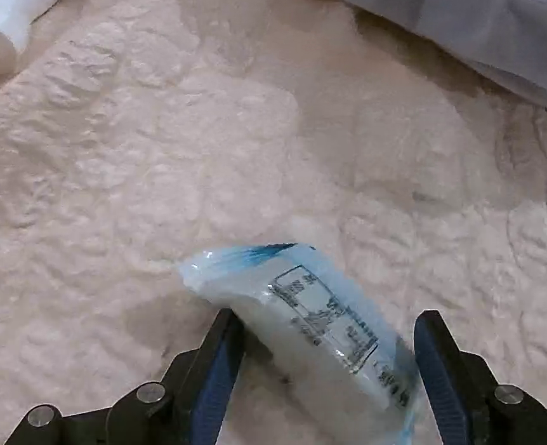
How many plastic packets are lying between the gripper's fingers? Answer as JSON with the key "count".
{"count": 1}
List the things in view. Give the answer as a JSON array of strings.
["shiny plastic packet with blue edges", "two black gripper fingers", "crinkled beige surface", "grey object at the top right edge", "white object at the top left edge"]
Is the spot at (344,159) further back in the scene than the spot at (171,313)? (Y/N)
Y
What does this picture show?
A shiny plastic packet with blue edges and dark printing lies on a crinkled beige surface between two black gripper fingers.
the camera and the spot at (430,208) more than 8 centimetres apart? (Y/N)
Y
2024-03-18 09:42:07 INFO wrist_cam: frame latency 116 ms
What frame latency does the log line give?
116 ms
